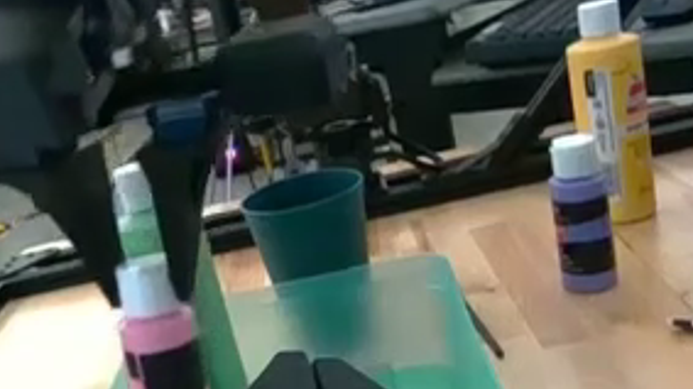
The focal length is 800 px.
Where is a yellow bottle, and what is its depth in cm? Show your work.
Position in the image: (608, 86)
Opposite edges: (596, 0), (626, 220)
Size in the image = √((626 - 596)² + (220 - 0)²) = 222 px
Real size ≈ 16.0 cm
Depth = focal length · real size / size in the image = 800 · 16.0 / 222 = 57.7 cm
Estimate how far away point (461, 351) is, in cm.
41.8
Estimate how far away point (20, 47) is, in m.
0.28
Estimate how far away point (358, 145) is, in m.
0.78
